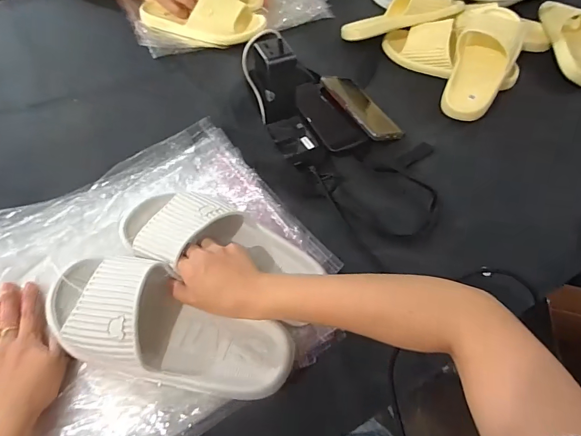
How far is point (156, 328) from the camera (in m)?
0.361
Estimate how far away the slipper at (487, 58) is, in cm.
66.3
